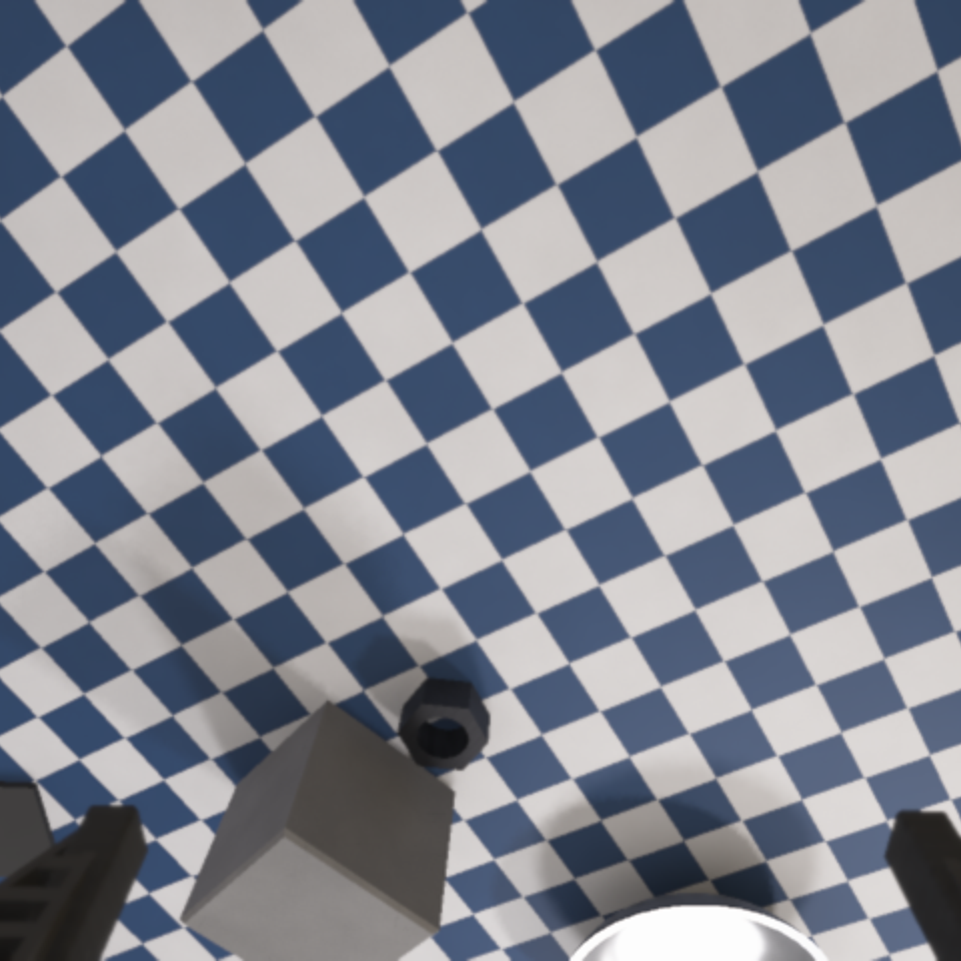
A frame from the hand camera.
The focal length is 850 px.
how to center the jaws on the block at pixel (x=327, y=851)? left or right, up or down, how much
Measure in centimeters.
Jog 4.8 centimetres left and 10.5 centimetres down.
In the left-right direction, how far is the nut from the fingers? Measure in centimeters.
2.0 centimetres left.
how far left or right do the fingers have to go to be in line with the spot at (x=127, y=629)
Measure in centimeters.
Something like 12.1 centimetres left.
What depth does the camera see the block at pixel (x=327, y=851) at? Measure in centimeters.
I'd say 23.8 centimetres.
